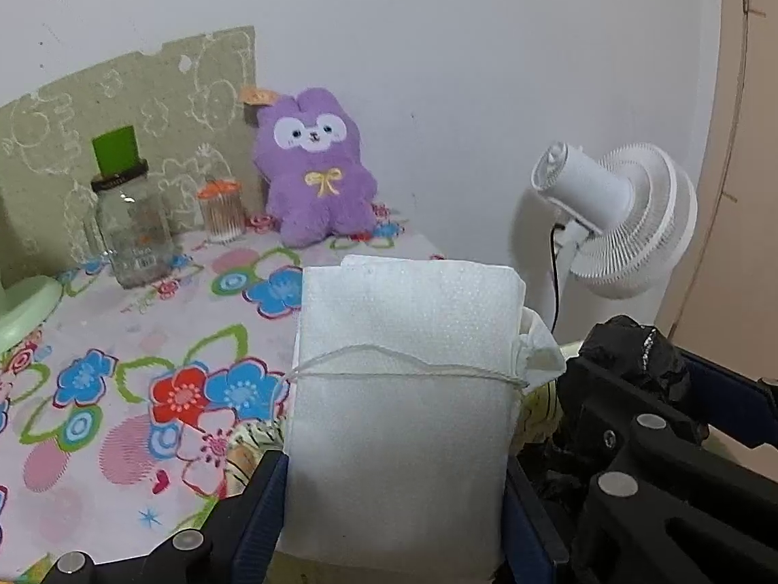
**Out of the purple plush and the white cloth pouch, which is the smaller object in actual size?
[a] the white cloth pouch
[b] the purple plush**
[a]

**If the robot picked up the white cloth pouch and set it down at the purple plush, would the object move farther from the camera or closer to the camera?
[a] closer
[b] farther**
[b]

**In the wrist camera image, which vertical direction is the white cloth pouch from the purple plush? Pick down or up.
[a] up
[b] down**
[b]

